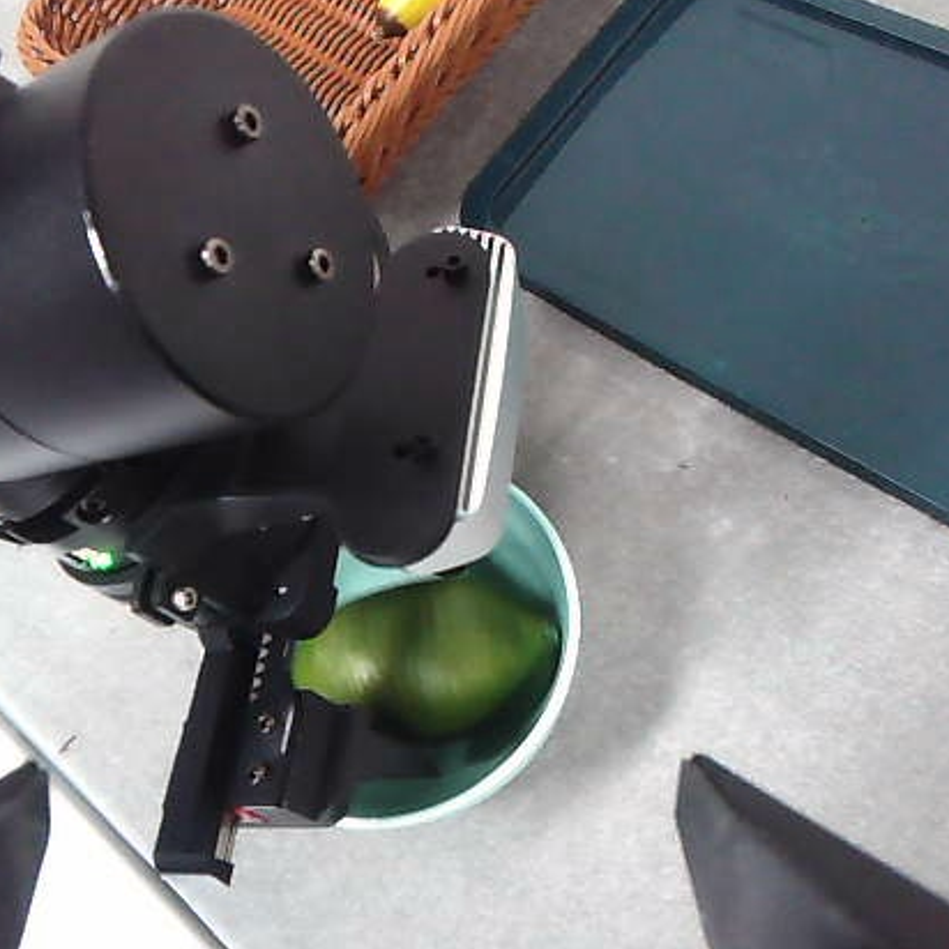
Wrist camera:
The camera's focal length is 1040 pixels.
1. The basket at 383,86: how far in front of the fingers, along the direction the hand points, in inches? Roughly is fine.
12in.
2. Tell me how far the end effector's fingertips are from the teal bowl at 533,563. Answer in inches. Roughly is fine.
8in, roughly.
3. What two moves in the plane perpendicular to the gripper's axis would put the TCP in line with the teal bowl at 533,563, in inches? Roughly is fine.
It's 2in to the right and 2in down in the gripper's frame.
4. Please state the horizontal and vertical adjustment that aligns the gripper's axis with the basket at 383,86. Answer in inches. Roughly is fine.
Go 0in to the right and 4in up.
